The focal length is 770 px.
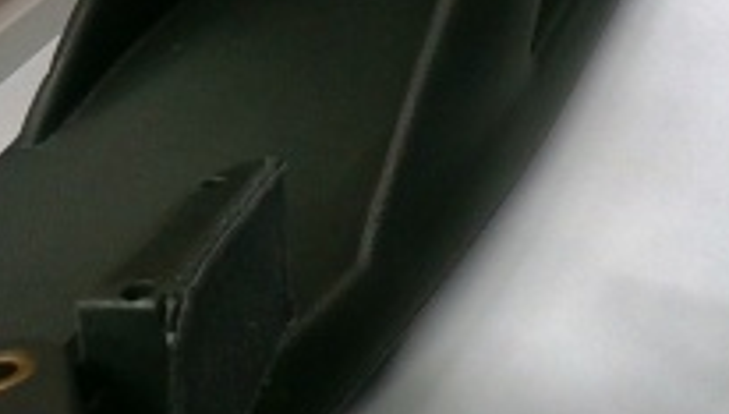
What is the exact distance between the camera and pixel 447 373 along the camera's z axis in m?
0.144

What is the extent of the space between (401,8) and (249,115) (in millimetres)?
52

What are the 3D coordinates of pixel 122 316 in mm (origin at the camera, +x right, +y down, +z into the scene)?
(-20, 9, 69)

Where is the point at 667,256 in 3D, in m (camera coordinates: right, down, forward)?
(0.064, 0.011, 0.157)

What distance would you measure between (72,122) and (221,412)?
0.369ft

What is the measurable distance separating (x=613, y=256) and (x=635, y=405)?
0.114 ft

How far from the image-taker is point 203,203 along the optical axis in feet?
0.287

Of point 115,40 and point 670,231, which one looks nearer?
point 670,231

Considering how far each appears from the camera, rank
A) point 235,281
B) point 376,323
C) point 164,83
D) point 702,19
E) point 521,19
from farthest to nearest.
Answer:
point 702,19 > point 164,83 > point 521,19 > point 376,323 > point 235,281

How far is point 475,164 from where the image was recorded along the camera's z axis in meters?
0.149

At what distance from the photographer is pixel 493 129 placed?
0.502 feet

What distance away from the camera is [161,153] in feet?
0.536

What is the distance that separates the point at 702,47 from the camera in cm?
20.4

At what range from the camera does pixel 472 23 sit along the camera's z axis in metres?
0.149

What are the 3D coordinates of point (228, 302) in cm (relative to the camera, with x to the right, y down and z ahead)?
(-1.3, 1.0, 8.0)

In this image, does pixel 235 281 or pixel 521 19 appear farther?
pixel 521 19

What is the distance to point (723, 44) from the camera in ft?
0.670

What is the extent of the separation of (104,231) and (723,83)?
15.3 cm

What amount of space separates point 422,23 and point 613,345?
9.1cm

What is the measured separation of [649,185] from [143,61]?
0.121 metres

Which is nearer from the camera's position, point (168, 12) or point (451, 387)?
point (451, 387)

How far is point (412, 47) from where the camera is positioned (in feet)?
0.596

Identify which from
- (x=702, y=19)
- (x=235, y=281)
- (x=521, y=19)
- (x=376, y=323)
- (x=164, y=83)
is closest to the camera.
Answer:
(x=235, y=281)
